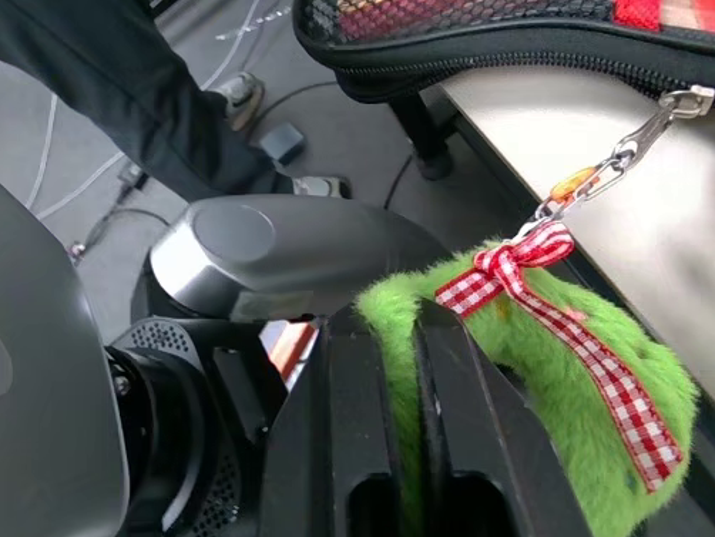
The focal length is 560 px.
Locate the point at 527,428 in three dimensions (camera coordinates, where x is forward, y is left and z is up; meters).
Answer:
(0.068, -0.020, -0.019)

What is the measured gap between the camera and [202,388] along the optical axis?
0.695ft

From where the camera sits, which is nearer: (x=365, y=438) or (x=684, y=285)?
(x=365, y=438)

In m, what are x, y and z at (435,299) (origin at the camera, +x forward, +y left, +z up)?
(0.101, -0.014, -0.006)

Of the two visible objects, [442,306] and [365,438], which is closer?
[365,438]

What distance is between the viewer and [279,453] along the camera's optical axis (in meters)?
0.065

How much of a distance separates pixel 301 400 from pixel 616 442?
5.5 centimetres

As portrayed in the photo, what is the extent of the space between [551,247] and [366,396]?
0.193ft

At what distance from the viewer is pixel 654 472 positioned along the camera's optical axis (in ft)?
0.301

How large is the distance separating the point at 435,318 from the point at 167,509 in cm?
14.8

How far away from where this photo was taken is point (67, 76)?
77.2cm

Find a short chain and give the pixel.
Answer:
[621, 154]

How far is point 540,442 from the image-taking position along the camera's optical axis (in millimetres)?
67

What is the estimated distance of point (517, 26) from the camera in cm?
19.7

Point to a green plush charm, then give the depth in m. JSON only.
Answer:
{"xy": [550, 398], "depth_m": 0.097}

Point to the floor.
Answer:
(202, 46)

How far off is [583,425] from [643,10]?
0.145 meters

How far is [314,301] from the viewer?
38.7 cm

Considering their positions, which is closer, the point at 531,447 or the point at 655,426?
the point at 531,447

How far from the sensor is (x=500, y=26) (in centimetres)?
20.0
